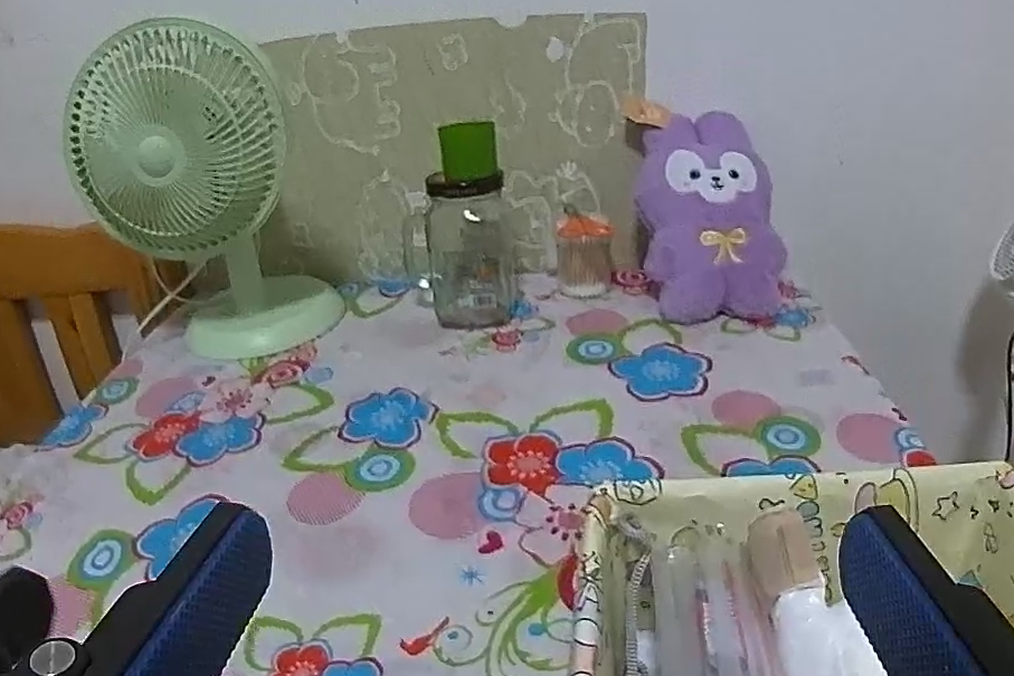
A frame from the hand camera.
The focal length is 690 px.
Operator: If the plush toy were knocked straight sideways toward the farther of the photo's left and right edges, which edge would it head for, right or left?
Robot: left
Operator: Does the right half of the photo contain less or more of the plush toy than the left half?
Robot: more
